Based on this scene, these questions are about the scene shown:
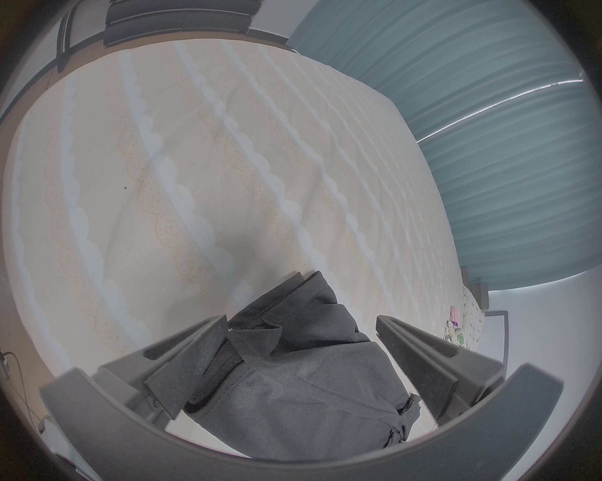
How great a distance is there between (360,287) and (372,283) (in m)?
0.03

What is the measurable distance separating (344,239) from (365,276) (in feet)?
0.20

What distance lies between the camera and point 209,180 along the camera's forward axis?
11.6 cm

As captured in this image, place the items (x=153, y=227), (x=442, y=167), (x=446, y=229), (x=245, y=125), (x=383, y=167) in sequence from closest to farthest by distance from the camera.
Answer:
1. (x=153, y=227)
2. (x=245, y=125)
3. (x=383, y=167)
4. (x=446, y=229)
5. (x=442, y=167)

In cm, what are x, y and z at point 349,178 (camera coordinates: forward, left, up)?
(22.5, -7.2, 9.1)

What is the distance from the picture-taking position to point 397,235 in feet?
0.93

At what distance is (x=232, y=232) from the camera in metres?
0.12

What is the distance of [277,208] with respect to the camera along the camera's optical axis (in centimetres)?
14.8

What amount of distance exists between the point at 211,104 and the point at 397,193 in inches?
14.75

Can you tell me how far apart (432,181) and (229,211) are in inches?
44.03

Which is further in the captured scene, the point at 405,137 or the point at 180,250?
the point at 405,137

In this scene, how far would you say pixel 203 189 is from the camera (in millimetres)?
112

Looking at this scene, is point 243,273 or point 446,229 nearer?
point 243,273

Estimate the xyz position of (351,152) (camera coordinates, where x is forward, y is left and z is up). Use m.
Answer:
(0.250, -0.087, 0.151)

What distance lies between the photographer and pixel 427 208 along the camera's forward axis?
0.49 m

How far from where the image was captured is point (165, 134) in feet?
0.32

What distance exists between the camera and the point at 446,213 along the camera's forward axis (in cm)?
115.8

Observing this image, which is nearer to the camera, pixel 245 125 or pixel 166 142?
pixel 166 142

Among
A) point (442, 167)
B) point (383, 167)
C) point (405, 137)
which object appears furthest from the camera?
point (442, 167)

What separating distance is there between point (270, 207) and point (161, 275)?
4.01 inches

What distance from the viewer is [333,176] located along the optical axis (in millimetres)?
206

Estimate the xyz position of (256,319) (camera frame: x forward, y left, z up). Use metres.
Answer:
(0.116, 0.034, -0.061)
